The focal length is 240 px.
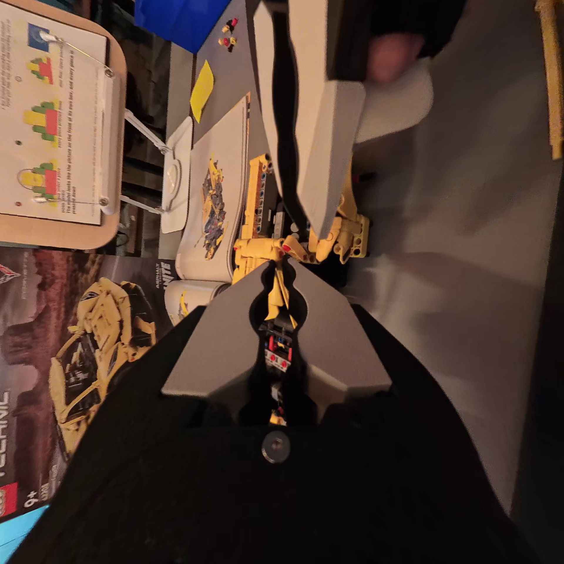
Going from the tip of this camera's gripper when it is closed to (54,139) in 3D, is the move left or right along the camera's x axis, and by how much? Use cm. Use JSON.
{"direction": "left", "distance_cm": 33.9}

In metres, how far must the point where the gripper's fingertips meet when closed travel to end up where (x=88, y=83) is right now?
0.456

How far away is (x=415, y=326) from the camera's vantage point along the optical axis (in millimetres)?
160

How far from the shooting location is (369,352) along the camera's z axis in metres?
0.076

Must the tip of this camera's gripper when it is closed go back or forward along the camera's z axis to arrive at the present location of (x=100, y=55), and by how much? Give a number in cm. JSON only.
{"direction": "forward", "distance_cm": 20.5}

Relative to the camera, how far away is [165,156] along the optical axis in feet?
1.870

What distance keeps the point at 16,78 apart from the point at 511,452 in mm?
655

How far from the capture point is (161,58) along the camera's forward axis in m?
2.969

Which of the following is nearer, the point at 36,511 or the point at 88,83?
the point at 88,83

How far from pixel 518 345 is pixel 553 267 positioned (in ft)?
0.138

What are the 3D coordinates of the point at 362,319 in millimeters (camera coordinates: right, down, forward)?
(30, 14, 89)

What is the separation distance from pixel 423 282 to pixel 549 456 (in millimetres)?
96

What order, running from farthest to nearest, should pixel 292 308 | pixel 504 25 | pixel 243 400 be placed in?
1. pixel 504 25
2. pixel 292 308
3. pixel 243 400

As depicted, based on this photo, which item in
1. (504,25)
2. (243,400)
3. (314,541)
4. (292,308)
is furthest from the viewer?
(504,25)

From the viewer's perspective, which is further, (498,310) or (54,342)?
(54,342)

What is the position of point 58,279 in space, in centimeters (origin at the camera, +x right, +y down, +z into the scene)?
(-35.6, -0.4, 37.6)

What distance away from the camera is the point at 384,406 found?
6.1 centimetres

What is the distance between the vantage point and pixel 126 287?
43.3 cm

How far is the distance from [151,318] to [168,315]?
0.102 ft

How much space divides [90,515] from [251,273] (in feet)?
0.294

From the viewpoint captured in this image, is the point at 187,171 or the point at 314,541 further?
the point at 187,171

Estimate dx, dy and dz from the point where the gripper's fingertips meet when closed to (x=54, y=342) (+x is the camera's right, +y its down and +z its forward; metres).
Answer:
(-0.353, 0.108, 0.214)

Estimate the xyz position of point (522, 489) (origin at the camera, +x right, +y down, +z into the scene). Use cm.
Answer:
(11.5, 9.9, 11.3)

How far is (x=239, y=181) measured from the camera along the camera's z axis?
12.96 inches

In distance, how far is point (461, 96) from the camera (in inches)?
5.71

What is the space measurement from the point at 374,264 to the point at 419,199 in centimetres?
5.3

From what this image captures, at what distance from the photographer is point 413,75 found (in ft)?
0.311
